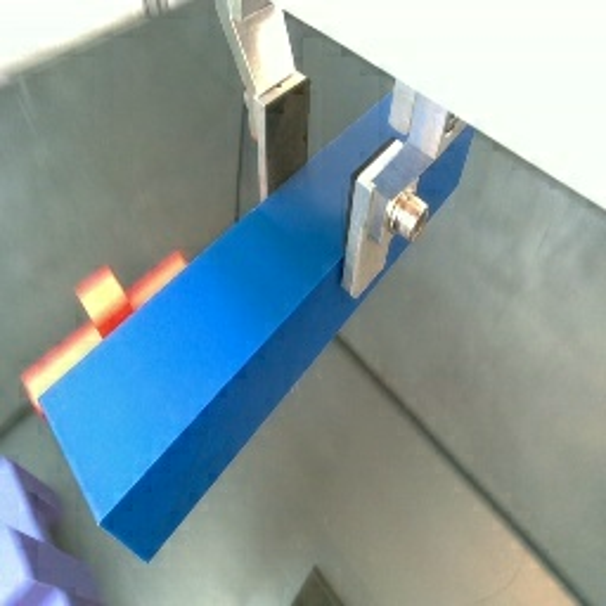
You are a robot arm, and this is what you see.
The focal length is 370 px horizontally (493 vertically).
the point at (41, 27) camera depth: 70.6 cm
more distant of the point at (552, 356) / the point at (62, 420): the point at (552, 356)
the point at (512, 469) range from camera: 31.9 cm
